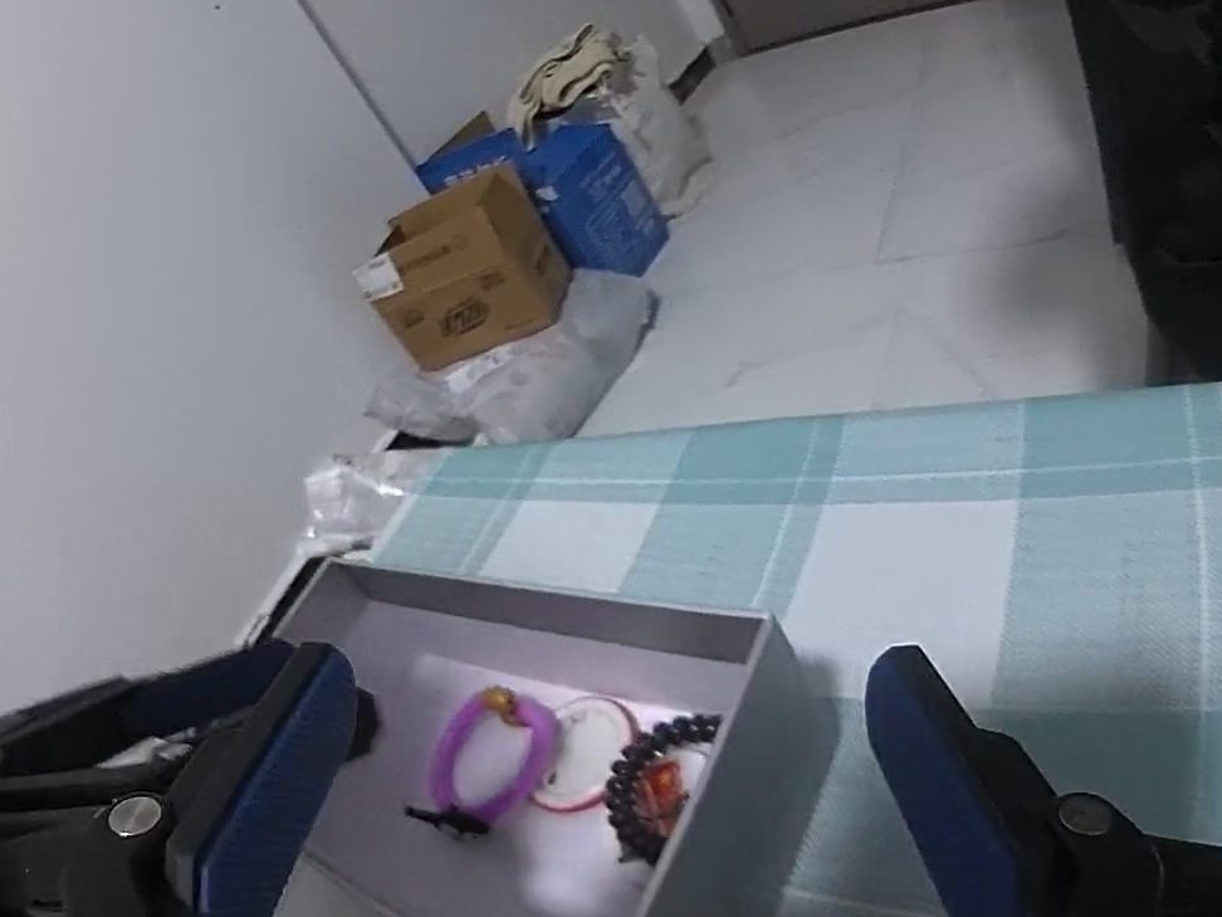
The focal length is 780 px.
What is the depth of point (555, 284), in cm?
120.0
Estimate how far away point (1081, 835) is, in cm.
6.5
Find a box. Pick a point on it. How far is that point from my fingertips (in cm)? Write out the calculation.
Where the fingertips would meet: pixel (620, 657), depth ≈ 12.9 cm
Box: pixel (465, 276), depth ≈ 112.9 cm
Forward = object depth − fingertip depth = 112.9 − 12.9 = 100.0 cm
Right of the fingertips ≈ -22.3 cm
Down from the fingertips ≈ -28.7 cm
Straight-line distance = √(forward² + right² + down²) = √(100.0² + (-22.3)² + (-28.7)²) = 106.4 cm
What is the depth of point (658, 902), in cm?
12.8
